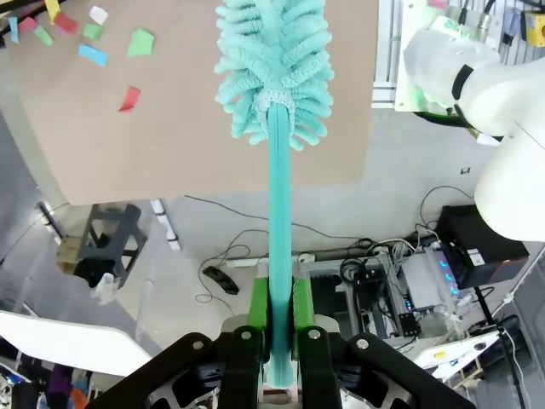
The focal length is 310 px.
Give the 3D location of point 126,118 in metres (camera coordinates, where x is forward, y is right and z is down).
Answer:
(0.444, -0.241, -0.148)

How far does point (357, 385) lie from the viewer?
94 millimetres

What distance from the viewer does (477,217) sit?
167.1cm

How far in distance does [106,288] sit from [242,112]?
5.254ft

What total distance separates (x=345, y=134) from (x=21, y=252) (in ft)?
8.40

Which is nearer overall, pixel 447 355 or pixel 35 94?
pixel 35 94

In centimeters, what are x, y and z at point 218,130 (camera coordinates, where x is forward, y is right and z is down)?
(47.1, -9.1, -12.5)

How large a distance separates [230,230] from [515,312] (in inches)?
125.40

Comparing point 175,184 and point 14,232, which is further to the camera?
point 14,232

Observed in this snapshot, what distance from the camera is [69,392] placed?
3124mm

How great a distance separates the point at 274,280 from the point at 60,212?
218.0 cm

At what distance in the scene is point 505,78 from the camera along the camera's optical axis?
0.934 ft

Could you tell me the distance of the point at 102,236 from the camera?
1.86 metres

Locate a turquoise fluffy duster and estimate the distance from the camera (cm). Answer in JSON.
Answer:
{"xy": [275, 69], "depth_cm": 14.0}

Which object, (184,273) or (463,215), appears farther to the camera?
(184,273)

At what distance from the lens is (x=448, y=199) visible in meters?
1.71

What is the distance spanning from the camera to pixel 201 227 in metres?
1.84

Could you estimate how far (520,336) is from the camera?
1871mm
